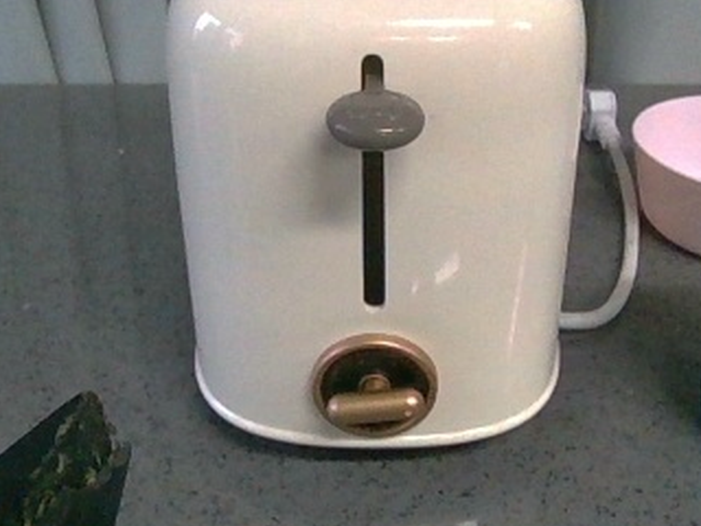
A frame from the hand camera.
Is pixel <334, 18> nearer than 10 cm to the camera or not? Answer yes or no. no
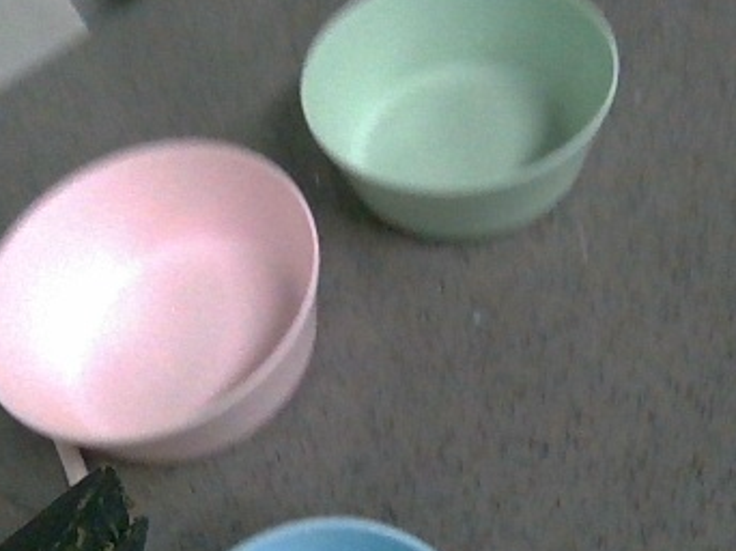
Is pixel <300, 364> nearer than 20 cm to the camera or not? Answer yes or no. no
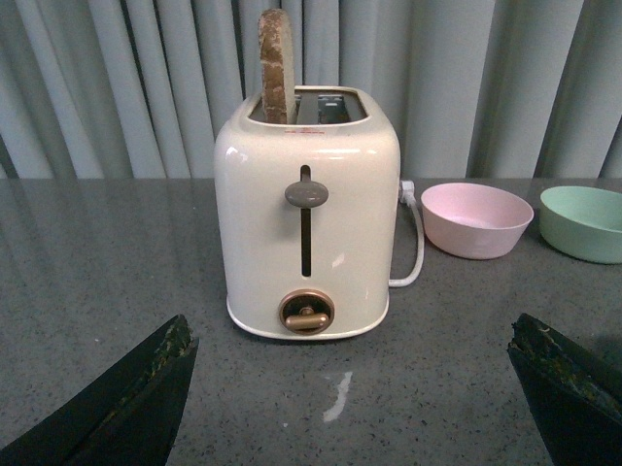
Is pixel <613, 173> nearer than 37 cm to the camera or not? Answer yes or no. no
